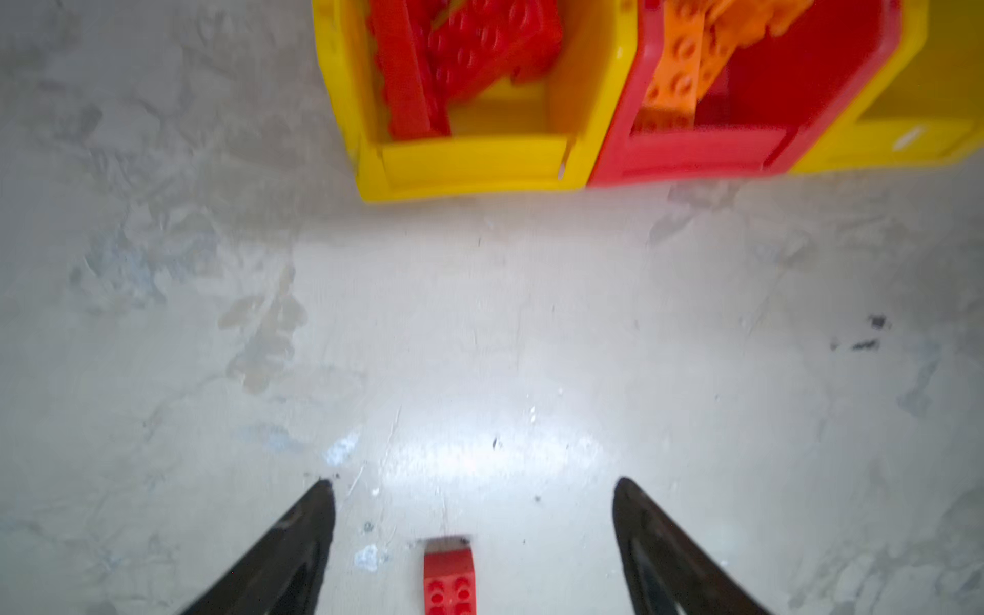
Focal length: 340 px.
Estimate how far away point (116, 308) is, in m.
0.193
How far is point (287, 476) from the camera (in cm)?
21.1
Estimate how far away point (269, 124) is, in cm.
19.4
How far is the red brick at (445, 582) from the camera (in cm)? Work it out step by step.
Real span ≈ 3.1 cm
Edge pixels: (423, 583), (475, 582)
Apparent span = √((475 − 423)² + (583 − 582)²) = 52 px
Distance from the camera = focal length × real span / apparent span = 340 × 3.1 / 52 = 20.3 cm
